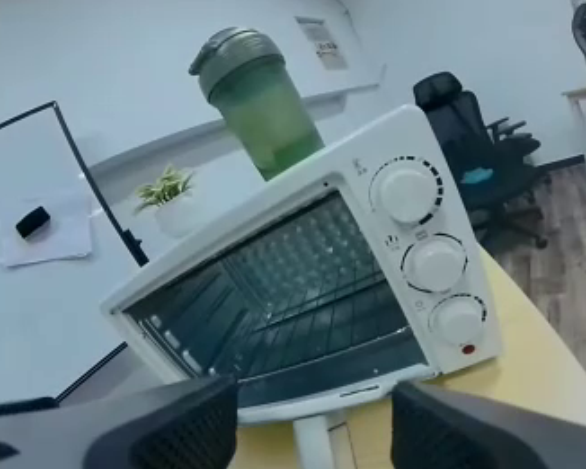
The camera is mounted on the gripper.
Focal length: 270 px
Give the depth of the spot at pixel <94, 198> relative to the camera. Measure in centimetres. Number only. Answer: 85.7
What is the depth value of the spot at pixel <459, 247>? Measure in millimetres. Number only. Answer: 185
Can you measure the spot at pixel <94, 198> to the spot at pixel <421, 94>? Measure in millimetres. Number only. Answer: 1987
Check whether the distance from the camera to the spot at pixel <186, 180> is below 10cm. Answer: No.
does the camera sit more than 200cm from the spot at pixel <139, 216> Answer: No.
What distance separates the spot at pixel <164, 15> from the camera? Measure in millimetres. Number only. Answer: 1292
